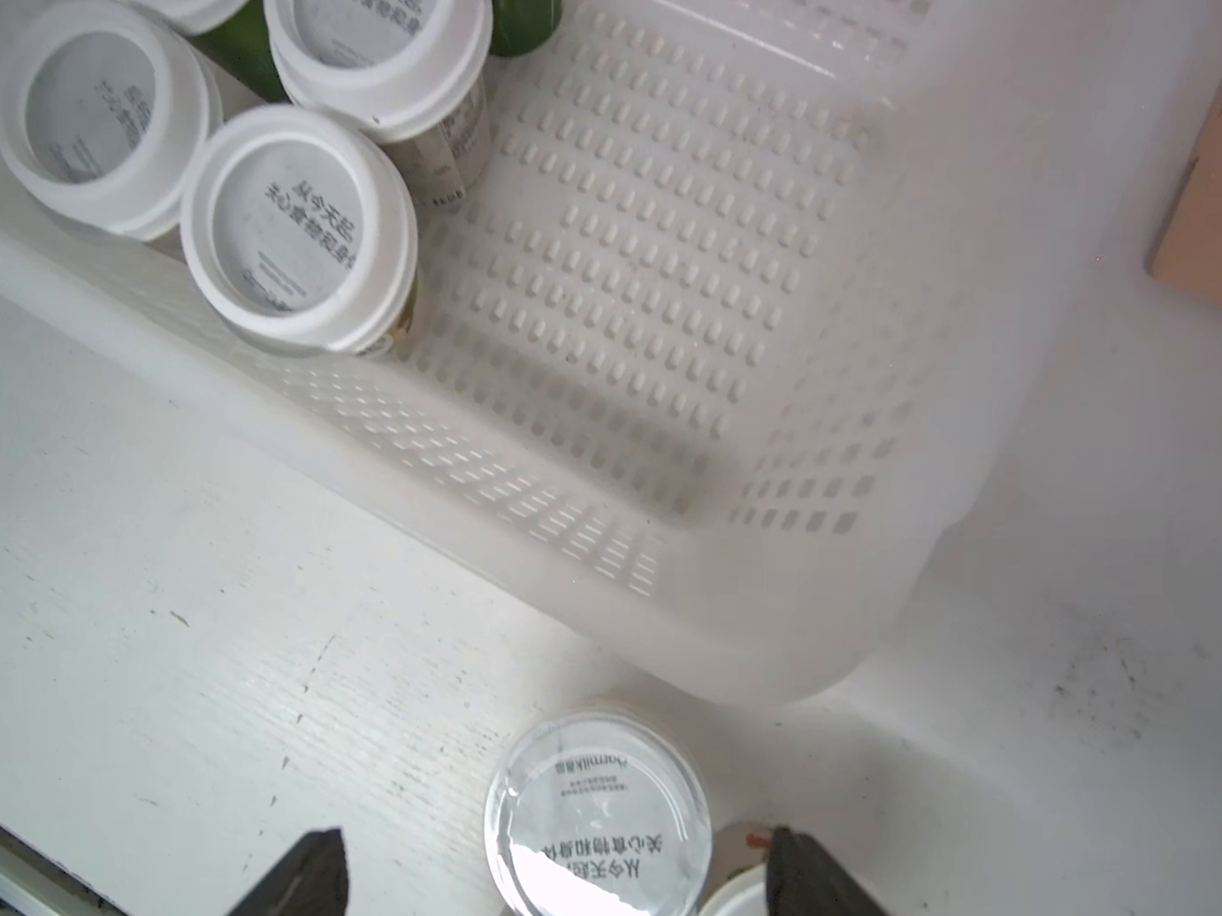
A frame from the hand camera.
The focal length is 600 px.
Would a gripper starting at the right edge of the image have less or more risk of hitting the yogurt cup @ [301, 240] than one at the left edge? less
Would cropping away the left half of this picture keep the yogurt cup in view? no
